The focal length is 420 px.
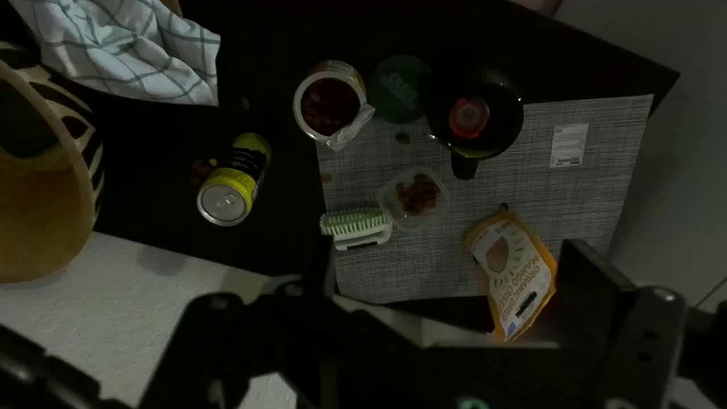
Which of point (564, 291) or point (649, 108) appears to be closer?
point (564, 291)

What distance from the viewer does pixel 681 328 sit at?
96 millimetres

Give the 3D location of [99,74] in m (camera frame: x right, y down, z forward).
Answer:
(-0.275, -0.136, 0.430)

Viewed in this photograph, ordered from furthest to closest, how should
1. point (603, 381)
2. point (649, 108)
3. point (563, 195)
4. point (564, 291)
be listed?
point (563, 195) > point (649, 108) > point (564, 291) > point (603, 381)

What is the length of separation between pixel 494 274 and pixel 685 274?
0.886 ft

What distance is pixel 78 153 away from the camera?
410 millimetres

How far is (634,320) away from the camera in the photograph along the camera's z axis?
0.318ft

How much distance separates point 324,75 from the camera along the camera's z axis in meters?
0.464

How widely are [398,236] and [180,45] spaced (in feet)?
1.296

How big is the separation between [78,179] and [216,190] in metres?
0.135

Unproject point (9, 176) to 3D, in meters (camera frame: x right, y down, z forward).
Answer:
(-0.485, -0.040, 0.567)

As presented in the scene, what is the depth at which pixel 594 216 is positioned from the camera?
64.1cm

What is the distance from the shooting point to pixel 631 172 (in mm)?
602

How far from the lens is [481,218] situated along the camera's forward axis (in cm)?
64.1

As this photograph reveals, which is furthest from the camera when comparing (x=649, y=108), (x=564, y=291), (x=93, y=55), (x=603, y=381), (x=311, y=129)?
(x=649, y=108)

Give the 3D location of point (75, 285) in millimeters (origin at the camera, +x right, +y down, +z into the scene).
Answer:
(-419, 114, 602)

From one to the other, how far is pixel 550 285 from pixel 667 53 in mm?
372

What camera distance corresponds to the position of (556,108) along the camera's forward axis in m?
0.549

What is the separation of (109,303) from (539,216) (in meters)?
0.649

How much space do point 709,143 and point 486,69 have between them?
1.090 feet

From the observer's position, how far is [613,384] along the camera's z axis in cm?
7.4

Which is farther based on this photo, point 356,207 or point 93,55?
point 356,207
